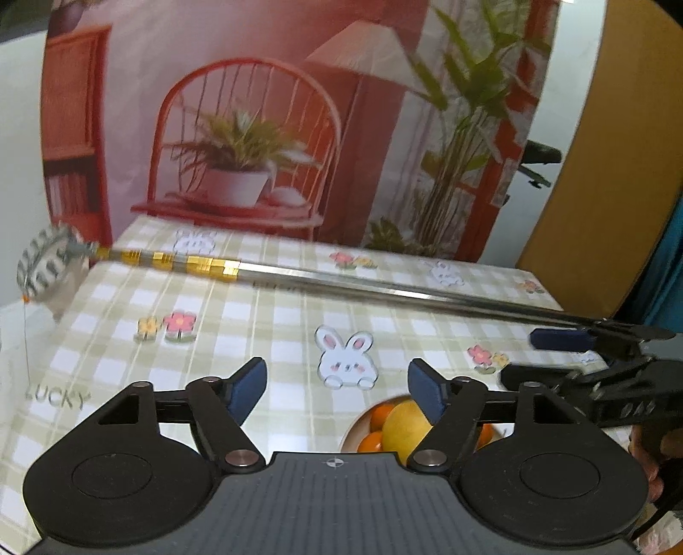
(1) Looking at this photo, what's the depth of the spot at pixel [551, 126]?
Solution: Approx. 89.5 cm.
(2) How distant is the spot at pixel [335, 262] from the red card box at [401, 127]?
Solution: I can't tell, because I don't see any red card box.
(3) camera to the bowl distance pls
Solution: Approx. 27.6 cm.
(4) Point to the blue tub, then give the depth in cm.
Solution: I can't find the blue tub in this picture.
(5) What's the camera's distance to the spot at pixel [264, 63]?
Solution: Approx. 49.1 cm.
